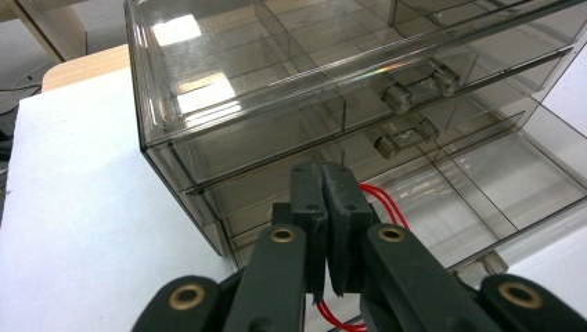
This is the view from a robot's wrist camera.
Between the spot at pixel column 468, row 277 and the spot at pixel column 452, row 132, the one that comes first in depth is the spot at pixel column 468, row 277.
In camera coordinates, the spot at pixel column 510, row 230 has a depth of 18.1 cm.
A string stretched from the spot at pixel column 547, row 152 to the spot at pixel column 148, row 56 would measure 25.6 cm.
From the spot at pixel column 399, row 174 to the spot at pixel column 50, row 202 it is 25.5 cm.
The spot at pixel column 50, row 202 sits 22.2 cm from the camera.
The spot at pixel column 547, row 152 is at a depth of 20.6 cm.
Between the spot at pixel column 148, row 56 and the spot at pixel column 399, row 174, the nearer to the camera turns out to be the spot at pixel column 148, row 56.
